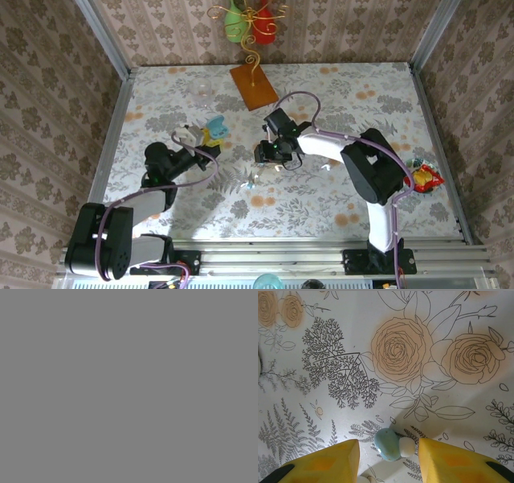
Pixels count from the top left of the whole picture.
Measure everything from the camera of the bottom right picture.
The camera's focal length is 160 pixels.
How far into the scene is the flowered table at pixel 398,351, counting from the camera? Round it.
The depth of the flowered table at pixel 398,351 is 4 inches.
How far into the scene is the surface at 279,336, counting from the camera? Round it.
The depth of the surface at 279,336 is 6 inches.
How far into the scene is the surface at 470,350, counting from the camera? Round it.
The depth of the surface at 470,350 is 3 inches.
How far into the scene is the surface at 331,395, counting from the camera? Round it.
The depth of the surface at 331,395 is 5 inches.
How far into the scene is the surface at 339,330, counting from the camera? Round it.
The depth of the surface at 339,330 is 5 inches.
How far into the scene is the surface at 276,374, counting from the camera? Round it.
The depth of the surface at 276,374 is 6 inches.
